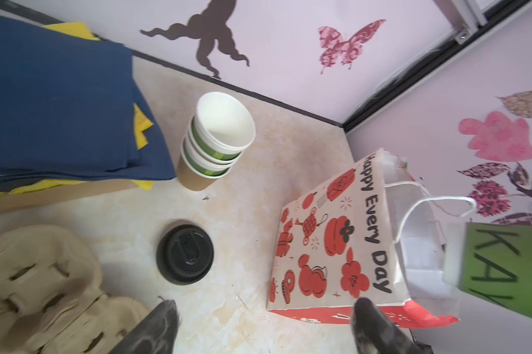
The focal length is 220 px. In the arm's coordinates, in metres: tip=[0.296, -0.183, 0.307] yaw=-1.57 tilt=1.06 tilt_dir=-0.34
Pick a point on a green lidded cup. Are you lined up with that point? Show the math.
Green lidded cup: pixel (518, 272)
Going straight down, the gripper lands at: (154, 317)
Error right in the image ≈ 0.222 m
Error up in the image ≈ 0.028 m
Image right, in the arm's axes = (cos(yaw), sin(yaw)) = (cos(-1.57), sin(-1.57)) = (0.001, -1.000)
Image up, in the arm's axes = (-sin(yaw), cos(yaw)) = (1.000, 0.001)
Move = error right × image right + error up × image up = 0.222 × (0.001, -1.000) + 0.028 × (1.000, 0.001) = (0.028, -0.222) m
Goal = tip + move = (0.296, -0.183) + (0.028, -0.222) = (0.324, -0.405) m
Length of the move = √(0.028² + (-0.222)²) = 0.224 m
Lined up (within 0.02 m)? 0.224 ≥ 0.02, so no
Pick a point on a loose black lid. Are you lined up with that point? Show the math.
Loose black lid: pixel (184, 254)
Going straight down, the gripper lands at: (154, 317)
Error right in the image ≈ 0.023 m
Error up in the image ≈ 0.081 m
Image right, in the arm's axes = (cos(yaw), sin(yaw)) = (cos(-1.57), sin(-1.57)) = (0.001, -1.000)
Image up, in the arm's axes = (-sin(yaw), cos(yaw)) = (1.000, 0.001)
Move = error right × image right + error up × image up = 0.023 × (0.001, -1.000) + 0.081 × (1.000, 0.001) = (0.081, -0.023) m
Goal = tip + move = (0.296, -0.183) + (0.081, -0.023) = (0.377, -0.206) m
Length of the move = √(0.081² + (-0.023)²) = 0.084 m
Lined up (within 0.02 m)? 0.084 ≥ 0.02, so no
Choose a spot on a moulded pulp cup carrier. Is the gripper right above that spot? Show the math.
Moulded pulp cup carrier: pixel (23, 289)
Going straight down, the gripper lands at: (154, 317)
Error right in the image ≈ -0.143 m
Error up in the image ≈ 0.026 m
Image right, in the arm's axes = (cos(yaw), sin(yaw)) = (cos(-1.57), sin(-1.57)) = (0.001, -1.000)
Image up, in the arm's axes = (-sin(yaw), cos(yaw)) = (1.000, 0.001)
Move = error right × image right + error up × image up = -0.143 × (0.001, -1.000) + 0.026 × (1.000, 0.001) = (0.026, 0.143) m
Goal = tip + move = (0.296, -0.183) + (0.026, 0.143) = (0.322, -0.040) m
Length of the move = √(0.026² + 0.143²) = 0.145 m
Lined up (within 0.02 m)? 0.145 ≥ 0.02, so no
